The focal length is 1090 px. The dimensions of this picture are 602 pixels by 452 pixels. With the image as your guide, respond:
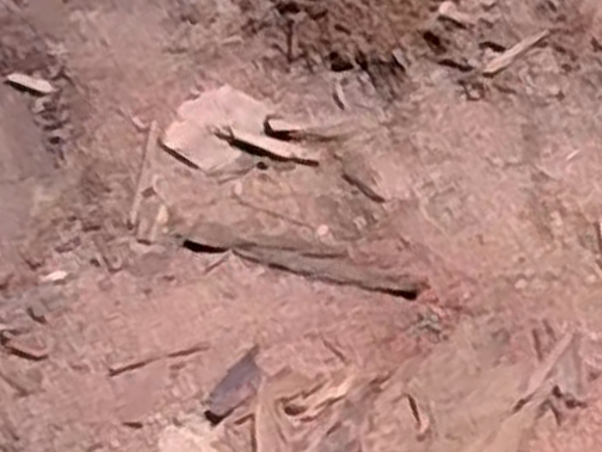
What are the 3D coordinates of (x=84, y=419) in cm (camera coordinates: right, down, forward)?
(-34.0, 30.3, 171.3)

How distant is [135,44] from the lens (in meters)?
2.399

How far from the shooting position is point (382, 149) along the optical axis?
2189mm

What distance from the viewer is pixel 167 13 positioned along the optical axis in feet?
8.138

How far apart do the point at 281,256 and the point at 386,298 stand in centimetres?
20.7

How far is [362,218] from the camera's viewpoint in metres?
2.025

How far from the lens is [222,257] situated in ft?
6.367

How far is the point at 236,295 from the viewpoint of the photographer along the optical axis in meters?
1.892

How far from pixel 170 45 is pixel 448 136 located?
2.100 feet

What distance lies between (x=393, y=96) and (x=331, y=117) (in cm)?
13.9

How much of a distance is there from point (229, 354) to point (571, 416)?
560mm

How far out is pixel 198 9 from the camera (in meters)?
2.476

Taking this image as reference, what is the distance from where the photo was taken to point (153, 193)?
2.046 meters

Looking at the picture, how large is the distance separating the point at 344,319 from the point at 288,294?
0.369 ft

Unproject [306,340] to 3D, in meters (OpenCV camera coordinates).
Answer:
(0.009, 0.192, 1.826)

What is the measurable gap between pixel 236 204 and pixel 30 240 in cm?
38.0

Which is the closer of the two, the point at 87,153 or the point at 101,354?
the point at 101,354

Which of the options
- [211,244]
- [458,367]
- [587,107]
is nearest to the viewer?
[458,367]

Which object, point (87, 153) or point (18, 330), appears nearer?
point (18, 330)

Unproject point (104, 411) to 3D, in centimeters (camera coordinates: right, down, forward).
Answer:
(-31.2, 29.5, 172.8)

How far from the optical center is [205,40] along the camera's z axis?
2.378 meters

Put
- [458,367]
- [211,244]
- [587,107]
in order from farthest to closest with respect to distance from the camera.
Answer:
[587,107] → [211,244] → [458,367]

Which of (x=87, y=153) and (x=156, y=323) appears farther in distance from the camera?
(x=87, y=153)
